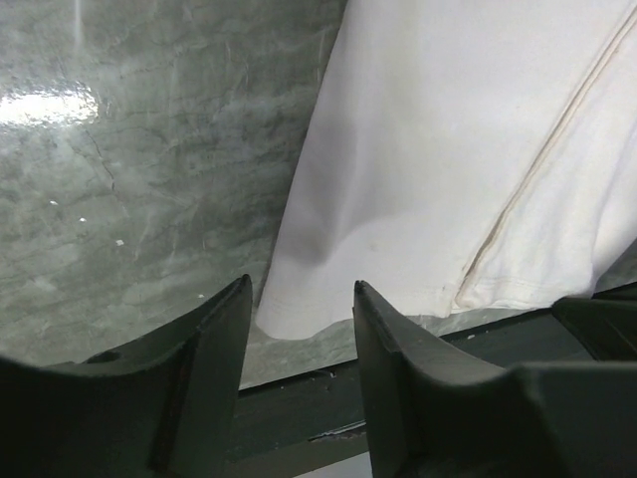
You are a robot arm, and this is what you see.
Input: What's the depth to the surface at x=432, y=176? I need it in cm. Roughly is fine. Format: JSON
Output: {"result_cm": 18}
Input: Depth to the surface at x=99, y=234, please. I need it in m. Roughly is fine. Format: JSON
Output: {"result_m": 0.15}
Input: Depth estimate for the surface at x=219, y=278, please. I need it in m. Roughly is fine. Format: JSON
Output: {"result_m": 0.18}
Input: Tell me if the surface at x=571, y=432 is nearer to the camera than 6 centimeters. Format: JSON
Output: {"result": true}
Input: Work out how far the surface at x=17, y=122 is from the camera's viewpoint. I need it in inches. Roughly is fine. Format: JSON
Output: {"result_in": 5}
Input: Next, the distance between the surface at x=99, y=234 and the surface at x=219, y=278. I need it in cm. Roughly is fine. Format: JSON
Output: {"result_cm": 5}
